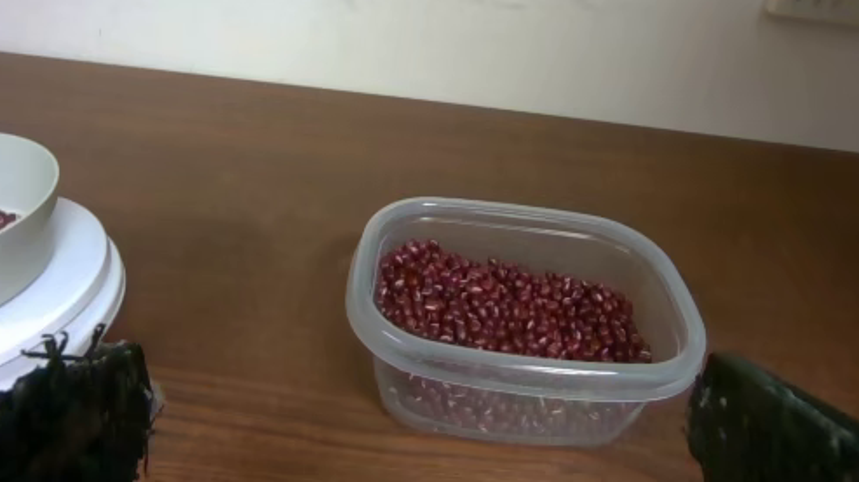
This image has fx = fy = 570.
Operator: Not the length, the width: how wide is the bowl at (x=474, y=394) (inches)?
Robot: 6.2 in.
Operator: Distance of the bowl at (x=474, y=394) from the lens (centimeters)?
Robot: 24.1 cm.
